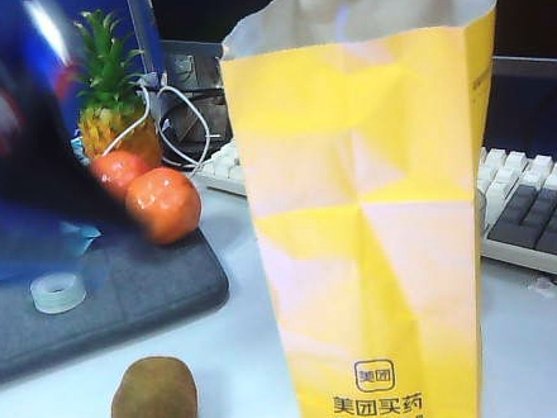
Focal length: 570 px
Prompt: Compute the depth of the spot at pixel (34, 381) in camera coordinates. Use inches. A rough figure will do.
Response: 19 inches.

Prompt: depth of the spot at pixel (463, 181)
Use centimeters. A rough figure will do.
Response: 24 centimeters.

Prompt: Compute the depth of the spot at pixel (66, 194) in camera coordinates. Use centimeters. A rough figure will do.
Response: 26 centimeters.

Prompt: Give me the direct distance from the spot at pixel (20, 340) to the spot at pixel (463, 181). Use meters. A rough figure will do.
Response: 0.41 meters.

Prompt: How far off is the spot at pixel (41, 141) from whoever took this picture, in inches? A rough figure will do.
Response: 10 inches.

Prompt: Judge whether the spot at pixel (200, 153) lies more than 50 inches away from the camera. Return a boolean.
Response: False

